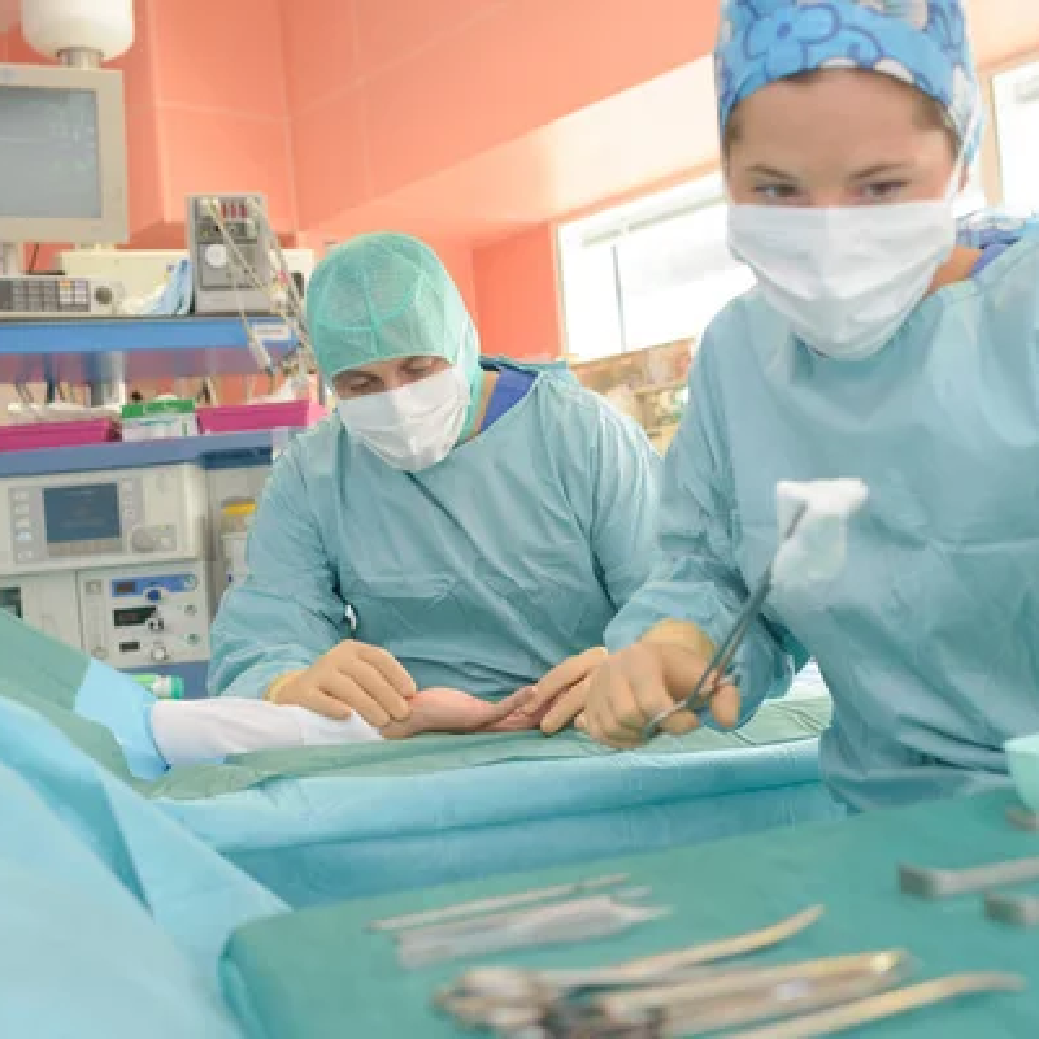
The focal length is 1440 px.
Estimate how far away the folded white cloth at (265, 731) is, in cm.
169.9
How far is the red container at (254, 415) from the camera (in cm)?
320.1
